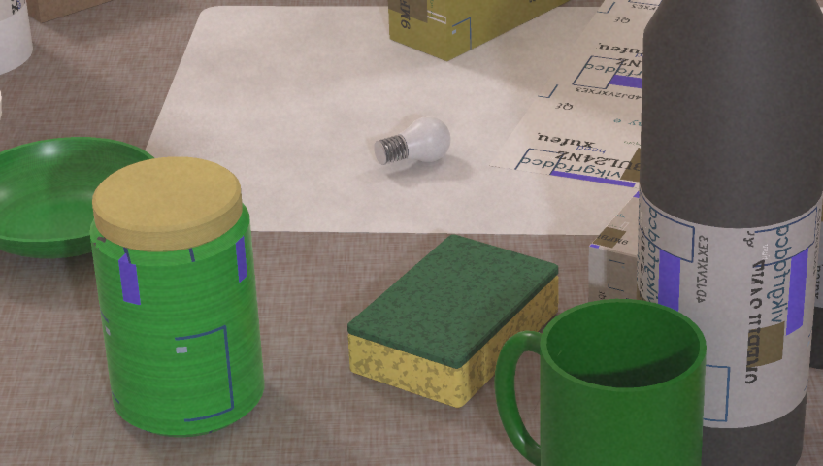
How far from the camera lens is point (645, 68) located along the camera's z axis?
0.946m

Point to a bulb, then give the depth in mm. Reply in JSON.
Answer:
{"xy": [415, 143], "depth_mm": 1313}

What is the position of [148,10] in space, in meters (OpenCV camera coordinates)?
(-0.200, -0.170, 1.553)

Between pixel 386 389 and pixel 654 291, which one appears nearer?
pixel 654 291

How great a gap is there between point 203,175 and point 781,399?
0.317 metres

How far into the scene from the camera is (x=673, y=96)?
3.046 feet

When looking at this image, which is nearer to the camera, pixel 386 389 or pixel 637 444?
pixel 637 444

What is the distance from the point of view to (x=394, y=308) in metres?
1.124

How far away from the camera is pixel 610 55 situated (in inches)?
57.34

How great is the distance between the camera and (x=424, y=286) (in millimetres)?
1141

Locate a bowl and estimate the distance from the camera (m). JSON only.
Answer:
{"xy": [55, 192], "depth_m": 1.302}

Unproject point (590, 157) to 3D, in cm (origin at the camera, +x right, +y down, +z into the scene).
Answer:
(11.7, -4.9, 132.9)

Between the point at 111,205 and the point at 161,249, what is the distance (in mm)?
39

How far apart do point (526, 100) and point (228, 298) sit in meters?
0.415

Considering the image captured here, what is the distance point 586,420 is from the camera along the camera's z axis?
92.3 centimetres

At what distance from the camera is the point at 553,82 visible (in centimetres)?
142.4

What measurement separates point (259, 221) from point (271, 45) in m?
0.255

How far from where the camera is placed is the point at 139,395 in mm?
1068

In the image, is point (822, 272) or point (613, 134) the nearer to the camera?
point (822, 272)
